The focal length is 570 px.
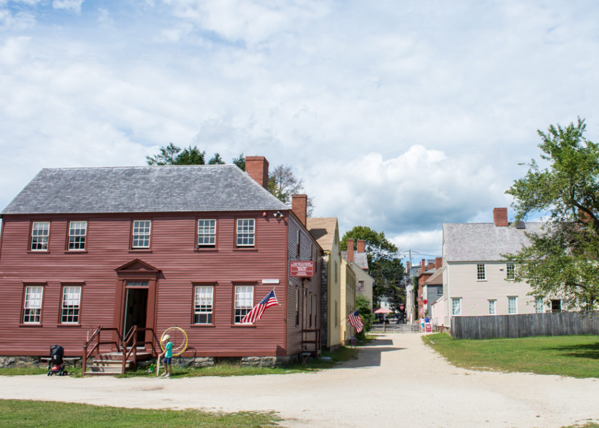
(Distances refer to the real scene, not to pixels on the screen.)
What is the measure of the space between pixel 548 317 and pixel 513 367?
1684 cm

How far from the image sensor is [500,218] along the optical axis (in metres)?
49.3

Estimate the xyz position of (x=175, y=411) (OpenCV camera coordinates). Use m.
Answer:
(-2.66, 4.21, 12.28)

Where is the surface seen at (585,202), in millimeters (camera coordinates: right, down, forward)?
(12926, -504, 25933)

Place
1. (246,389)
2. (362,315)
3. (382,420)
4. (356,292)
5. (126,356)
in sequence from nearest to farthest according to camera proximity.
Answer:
(382,420) < (246,389) < (126,356) < (362,315) < (356,292)

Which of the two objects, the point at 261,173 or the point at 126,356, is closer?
the point at 126,356

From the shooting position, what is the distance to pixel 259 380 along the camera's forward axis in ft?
64.0

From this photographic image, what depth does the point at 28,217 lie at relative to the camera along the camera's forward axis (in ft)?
83.2

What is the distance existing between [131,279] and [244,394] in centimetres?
1032

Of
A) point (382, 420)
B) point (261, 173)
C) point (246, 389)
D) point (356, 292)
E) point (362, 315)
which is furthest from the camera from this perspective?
point (356, 292)

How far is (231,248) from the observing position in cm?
2395

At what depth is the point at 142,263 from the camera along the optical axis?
24166 mm

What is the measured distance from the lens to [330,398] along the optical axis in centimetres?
1489

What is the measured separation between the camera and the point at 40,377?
20.8 meters

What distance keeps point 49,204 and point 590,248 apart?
23779 mm

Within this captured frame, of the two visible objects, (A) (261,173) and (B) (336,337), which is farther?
(B) (336,337)

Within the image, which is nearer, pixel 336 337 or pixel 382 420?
pixel 382 420

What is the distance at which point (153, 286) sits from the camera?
945 inches

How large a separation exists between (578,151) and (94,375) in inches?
891

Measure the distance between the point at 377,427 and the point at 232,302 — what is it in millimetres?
13237

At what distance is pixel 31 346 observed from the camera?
24.2 metres

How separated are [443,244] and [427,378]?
31.4 m

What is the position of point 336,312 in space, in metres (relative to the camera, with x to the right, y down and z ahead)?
(2.41, 6.40, 37.33)
